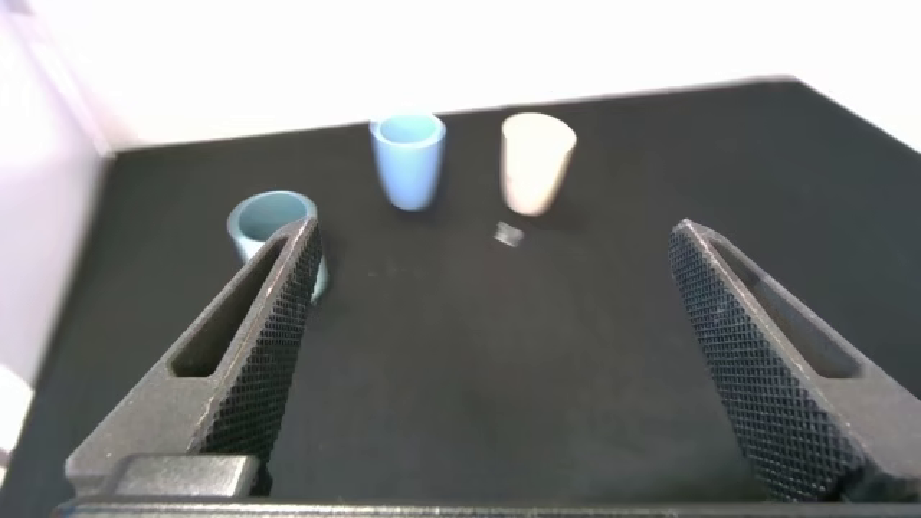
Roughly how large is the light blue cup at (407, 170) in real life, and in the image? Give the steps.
Actual size ≈ 11.2 cm
Opposite edges: (407, 114), (407, 209)
Apparent size = 209 − 114 = 95 px
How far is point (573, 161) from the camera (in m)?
0.656
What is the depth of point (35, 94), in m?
0.533
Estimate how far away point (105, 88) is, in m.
0.604
